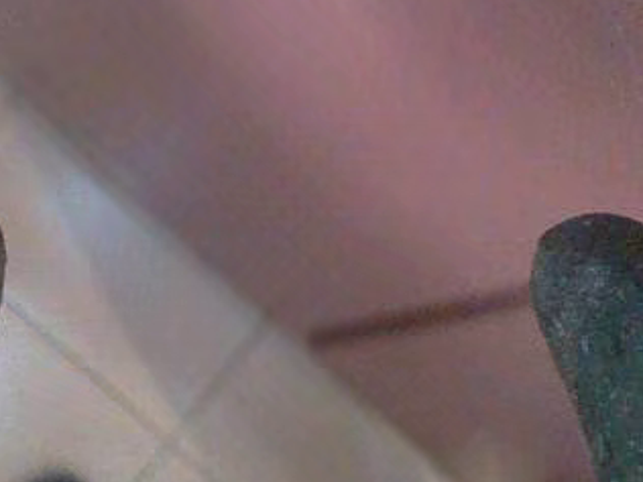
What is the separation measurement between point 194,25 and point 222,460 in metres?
0.438

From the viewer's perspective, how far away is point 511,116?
27.3 cm

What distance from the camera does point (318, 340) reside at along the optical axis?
668 mm

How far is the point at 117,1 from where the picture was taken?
40.5cm

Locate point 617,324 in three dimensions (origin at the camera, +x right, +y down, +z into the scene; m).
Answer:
(0.029, 0.008, 0.086)

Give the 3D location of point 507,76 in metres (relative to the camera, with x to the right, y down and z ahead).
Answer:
(0.057, -0.051, 0.258)

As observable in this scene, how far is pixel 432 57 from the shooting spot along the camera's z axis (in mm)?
275

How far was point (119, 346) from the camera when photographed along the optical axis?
688 mm

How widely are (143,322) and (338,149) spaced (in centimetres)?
37.5

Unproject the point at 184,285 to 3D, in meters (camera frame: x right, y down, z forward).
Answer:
(-0.120, 0.038, 0.712)

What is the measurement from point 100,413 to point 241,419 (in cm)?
12.0

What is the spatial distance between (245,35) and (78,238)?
395 millimetres

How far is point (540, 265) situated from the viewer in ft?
0.338

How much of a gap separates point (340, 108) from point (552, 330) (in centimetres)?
25.3

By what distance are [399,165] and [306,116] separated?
0.051 metres

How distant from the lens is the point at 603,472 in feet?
0.299

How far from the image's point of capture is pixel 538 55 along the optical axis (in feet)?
0.796

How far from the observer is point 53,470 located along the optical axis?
66.0cm
